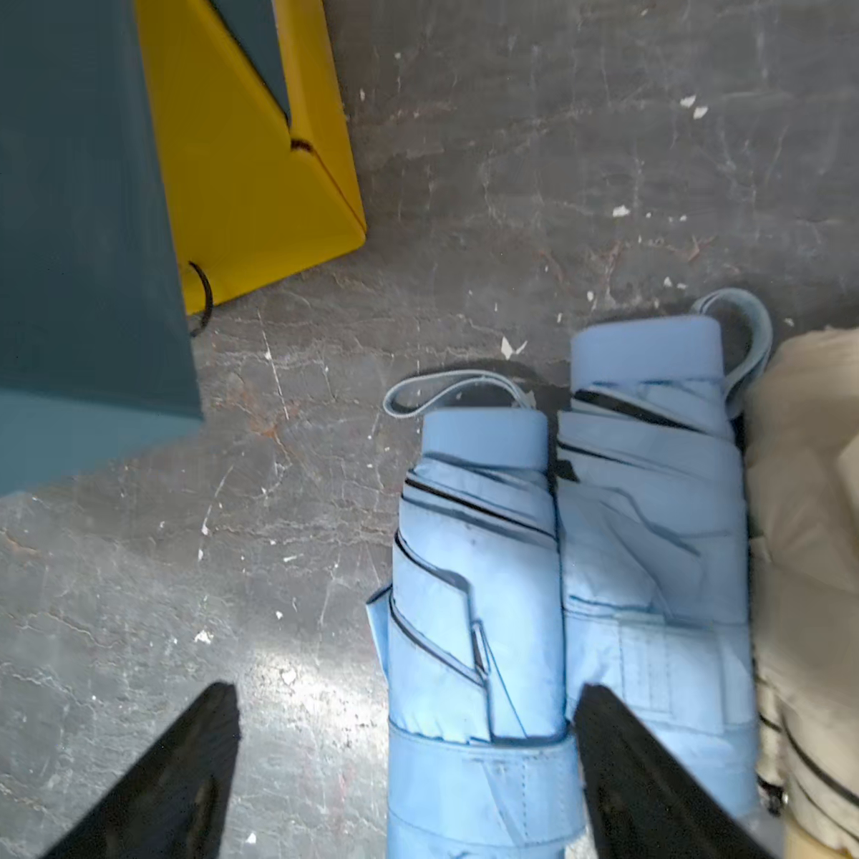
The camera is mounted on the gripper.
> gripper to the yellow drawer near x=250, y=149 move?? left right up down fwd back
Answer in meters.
Left 0.06 m / up 0.09 m / forward 0.13 m
